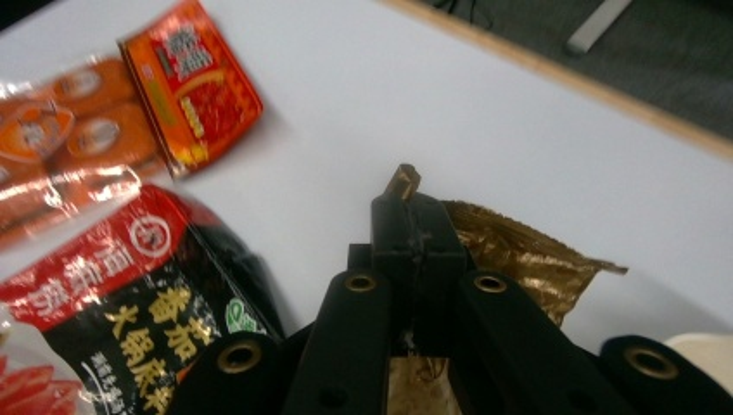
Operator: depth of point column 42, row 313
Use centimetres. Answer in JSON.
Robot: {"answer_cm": 22.3}
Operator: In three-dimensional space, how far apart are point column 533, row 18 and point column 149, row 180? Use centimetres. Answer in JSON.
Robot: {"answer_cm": 142.2}
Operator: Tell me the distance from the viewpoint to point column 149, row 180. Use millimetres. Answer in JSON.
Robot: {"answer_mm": 288}
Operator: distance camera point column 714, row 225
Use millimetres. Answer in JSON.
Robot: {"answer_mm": 254}
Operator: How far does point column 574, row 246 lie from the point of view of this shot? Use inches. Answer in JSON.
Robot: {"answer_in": 9.9}
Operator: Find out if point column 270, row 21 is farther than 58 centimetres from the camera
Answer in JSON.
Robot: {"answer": false}
